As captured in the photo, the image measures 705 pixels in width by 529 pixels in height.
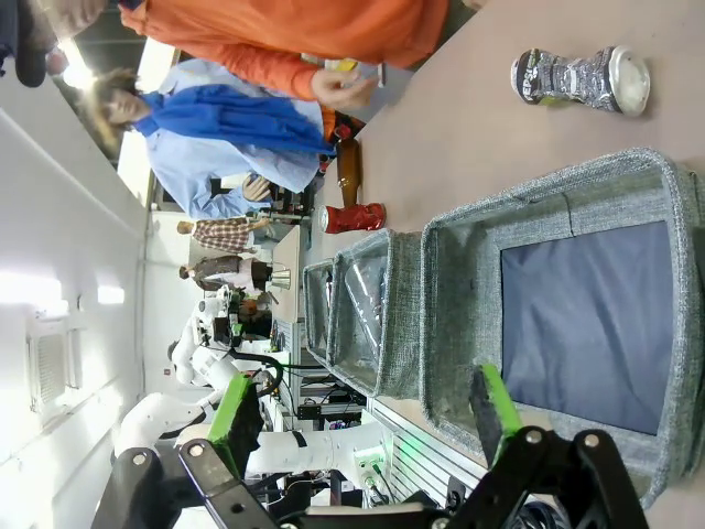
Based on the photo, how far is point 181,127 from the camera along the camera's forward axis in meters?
1.14

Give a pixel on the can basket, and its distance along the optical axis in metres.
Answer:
(463,332), 0.434 metres

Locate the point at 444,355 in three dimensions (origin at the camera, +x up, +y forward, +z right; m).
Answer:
(-0.092, 0.423, 0.101)

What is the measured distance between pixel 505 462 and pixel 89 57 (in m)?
6.13

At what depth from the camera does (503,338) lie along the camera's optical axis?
1.312 feet

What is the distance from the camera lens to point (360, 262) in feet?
2.42

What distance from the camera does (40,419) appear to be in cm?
198.9

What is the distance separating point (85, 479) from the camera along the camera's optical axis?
2.48 meters

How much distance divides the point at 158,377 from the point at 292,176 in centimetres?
487.9

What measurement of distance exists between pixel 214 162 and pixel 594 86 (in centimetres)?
118.3

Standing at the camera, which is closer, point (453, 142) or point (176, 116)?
point (453, 142)

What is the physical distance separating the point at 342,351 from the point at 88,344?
3461mm

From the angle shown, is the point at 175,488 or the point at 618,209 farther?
the point at 618,209

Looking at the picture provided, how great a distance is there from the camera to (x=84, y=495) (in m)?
2.38

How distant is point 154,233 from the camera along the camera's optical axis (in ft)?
17.22

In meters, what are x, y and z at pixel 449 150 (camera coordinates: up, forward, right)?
(0.173, 0.540, 0.139)

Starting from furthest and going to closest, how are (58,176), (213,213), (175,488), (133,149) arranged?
(133,149) > (58,176) > (213,213) > (175,488)

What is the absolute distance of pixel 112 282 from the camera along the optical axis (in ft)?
12.84
